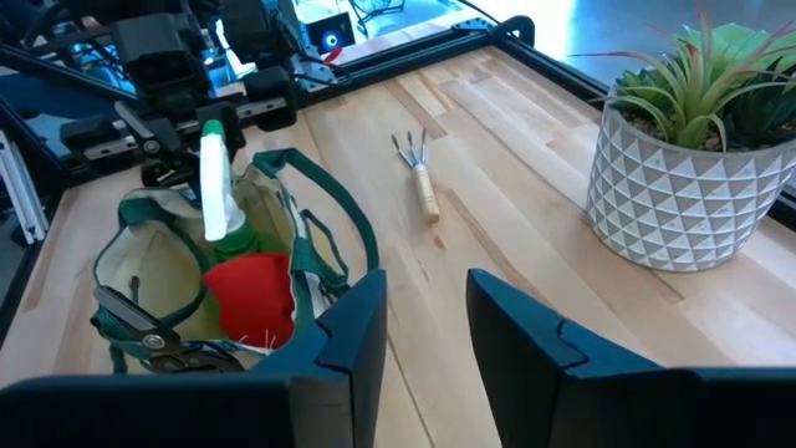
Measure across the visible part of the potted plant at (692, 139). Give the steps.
True size ≈ 18.3 cm
Endpoints: (688, 271), (696, 31)
Size in the image = √((696 − 688)² + (271 − 31)²) = 240 px
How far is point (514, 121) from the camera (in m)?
0.529
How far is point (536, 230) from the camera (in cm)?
39.6
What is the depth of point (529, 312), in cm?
7.8
